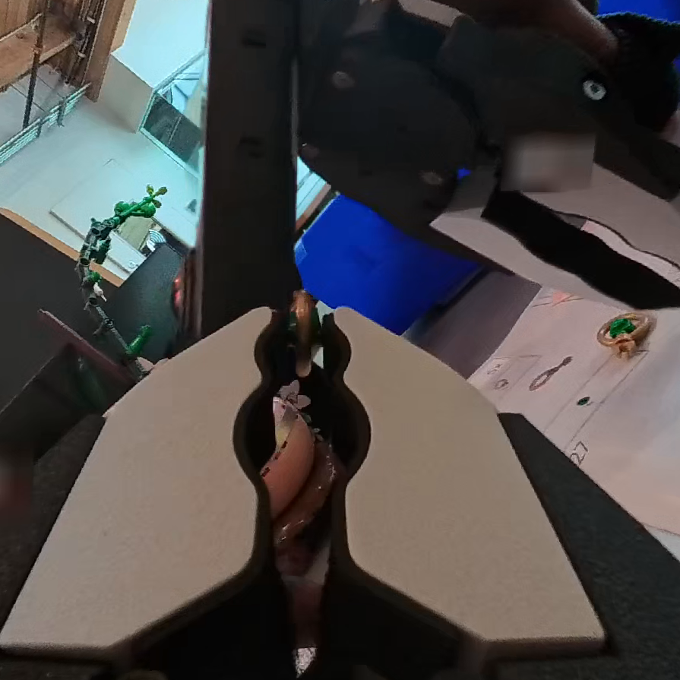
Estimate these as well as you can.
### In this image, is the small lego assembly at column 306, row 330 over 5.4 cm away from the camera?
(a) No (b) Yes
b

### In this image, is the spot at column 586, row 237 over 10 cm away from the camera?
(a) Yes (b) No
a

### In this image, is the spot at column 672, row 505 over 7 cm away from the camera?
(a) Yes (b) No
a

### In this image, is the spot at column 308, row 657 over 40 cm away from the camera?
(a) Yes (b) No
b

